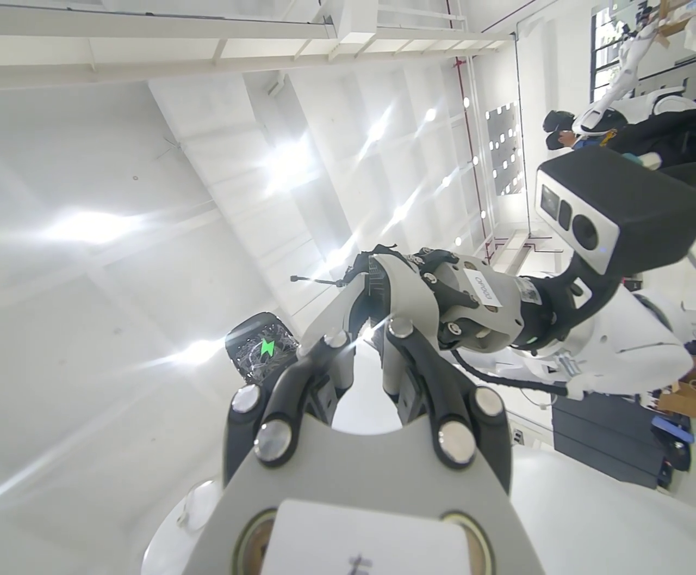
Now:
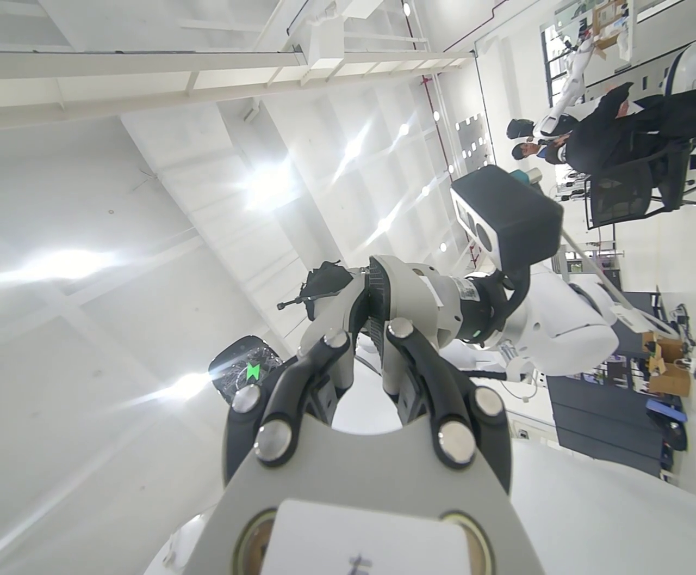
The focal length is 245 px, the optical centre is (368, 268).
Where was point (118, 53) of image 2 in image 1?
[149, 15]
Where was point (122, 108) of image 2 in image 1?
[150, 73]
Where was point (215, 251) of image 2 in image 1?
[231, 225]
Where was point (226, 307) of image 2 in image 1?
[239, 281]
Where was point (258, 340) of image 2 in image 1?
[272, 317]
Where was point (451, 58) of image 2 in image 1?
[488, 40]
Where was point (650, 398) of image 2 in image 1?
[657, 415]
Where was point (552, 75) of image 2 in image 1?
[598, 65]
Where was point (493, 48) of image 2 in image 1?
[536, 31]
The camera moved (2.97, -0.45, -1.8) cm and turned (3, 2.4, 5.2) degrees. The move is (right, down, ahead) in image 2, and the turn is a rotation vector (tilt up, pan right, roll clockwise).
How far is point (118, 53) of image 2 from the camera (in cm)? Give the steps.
Match in image 1: (149, 15)
Lens distortion: small
Corrected for the turn = (149, 15) rotated by (-3, -2.4, -5.2) degrees = (120, 51)
Shift in x = 120 - 118 = 2 px, too small to triangulate
Estimated depth ~ 278.0 cm
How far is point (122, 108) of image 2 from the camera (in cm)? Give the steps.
Match in image 1: (150, 73)
Lens distortion: small
Corrected for the turn = (150, 73) rotated by (-3, -2.4, -5.2) degrees = (123, 107)
Shift in x = 123 - 122 = 1 px, too small to triangulate
Estimated depth ~ 355.7 cm
